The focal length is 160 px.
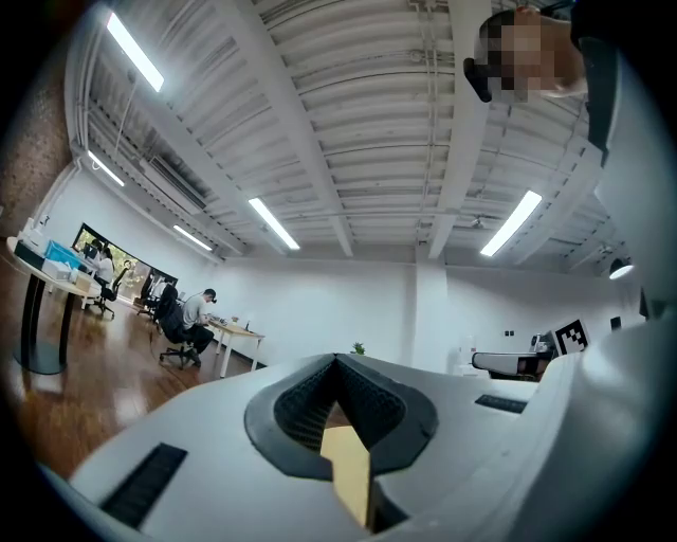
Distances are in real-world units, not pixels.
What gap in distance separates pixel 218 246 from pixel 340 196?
4.817 m

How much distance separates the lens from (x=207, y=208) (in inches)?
118.19

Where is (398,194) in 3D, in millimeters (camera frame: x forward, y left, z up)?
(2022, -833, 1067)

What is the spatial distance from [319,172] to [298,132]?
50.4 centimetres

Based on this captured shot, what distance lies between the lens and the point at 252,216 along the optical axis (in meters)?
2.800

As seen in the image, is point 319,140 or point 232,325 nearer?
point 319,140

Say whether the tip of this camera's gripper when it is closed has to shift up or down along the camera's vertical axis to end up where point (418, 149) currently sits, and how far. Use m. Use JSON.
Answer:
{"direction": "up", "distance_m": 1.388}

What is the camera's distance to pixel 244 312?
142.00 inches

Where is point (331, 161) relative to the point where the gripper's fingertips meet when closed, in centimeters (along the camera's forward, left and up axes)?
(166.0, 8.8, 142.2)

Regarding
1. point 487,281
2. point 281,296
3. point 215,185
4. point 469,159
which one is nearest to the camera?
point 469,159

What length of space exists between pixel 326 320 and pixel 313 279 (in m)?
0.917

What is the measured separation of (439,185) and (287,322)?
3553mm

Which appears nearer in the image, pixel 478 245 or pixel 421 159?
pixel 421 159

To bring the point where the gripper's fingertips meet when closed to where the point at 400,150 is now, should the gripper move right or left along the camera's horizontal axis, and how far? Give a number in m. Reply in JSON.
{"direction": "right", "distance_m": 0.686}

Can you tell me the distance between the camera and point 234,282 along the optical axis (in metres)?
4.131

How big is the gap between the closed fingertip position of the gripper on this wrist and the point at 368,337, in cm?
282.5

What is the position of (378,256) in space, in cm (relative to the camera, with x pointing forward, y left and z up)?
(316.7, -80.8, 29.2)

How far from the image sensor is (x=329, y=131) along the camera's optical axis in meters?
1.412

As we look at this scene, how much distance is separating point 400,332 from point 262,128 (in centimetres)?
354.2

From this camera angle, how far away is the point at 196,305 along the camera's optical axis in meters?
1.910

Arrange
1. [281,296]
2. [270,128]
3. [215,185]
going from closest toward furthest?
1. [270,128]
2. [215,185]
3. [281,296]

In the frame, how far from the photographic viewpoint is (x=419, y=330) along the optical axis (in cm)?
233.3

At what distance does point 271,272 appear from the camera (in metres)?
3.859

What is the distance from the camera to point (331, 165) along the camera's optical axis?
182.9 centimetres

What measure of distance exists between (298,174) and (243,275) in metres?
3.310

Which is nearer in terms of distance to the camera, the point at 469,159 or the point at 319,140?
the point at 469,159

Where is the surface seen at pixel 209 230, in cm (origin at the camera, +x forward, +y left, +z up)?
(342.4, 329.4, 105.5)
